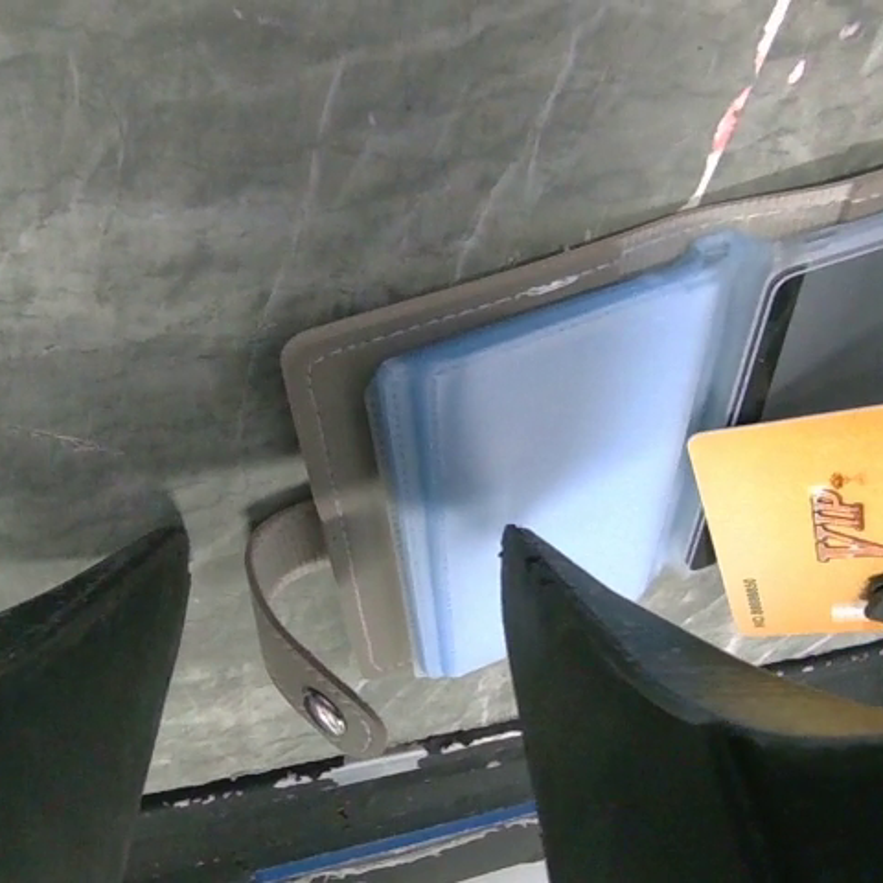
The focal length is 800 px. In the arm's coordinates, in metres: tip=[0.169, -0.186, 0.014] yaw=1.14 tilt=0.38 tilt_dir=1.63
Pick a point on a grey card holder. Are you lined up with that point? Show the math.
Grey card holder: pixel (332, 528)
Going straight down, the gripper lands at: (325, 507)
Gap right in the image ≈ 0.002 m
Gap up in the image ≈ -0.008 m
Image right, in the arm's axes = (cos(yaw), sin(yaw)) = (cos(1.14), sin(1.14)) = (0.418, 0.909)
Image up, in the arm's axes = (-sin(yaw), cos(yaw)) = (-0.909, 0.418)
Move = gap right · image right + gap up · image up = 0.002 · (0.418, 0.909) + (-0.008) · (-0.909, 0.418) = (0.008, -0.002) m
Target = tip + move = (0.169, -0.186) + (0.008, -0.002) = (0.177, -0.188) m
Distance to move = √(0.008² + (-0.002)²) = 0.008 m
Lined up (within 0.02 m)? 0.008 < 0.02, so yes
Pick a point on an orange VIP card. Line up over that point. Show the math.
Orange VIP card: pixel (847, 495)
Going straight down, the gripper lands at: (325, 507)
Gap right in the image ≈ 0.107 m
Gap up in the image ≈ -0.005 m
Image right, in the arm's axes = (cos(yaw), sin(yaw)) = (cos(1.14), sin(1.14)) = (0.418, 0.909)
Image up, in the arm's axes = (-sin(yaw), cos(yaw)) = (-0.909, 0.418)
Move = gap right · image right + gap up · image up = 0.107 · (0.418, 0.909) + (-0.005) · (-0.909, 0.418) = (0.049, 0.095) m
Target = tip + move = (0.169, -0.186) + (0.049, 0.095) = (0.218, -0.091) m
Distance to move = √(0.049² + 0.095²) = 0.107 m
Lined up before the move (within 0.02 m)? 0.107 ≥ 0.02, so no
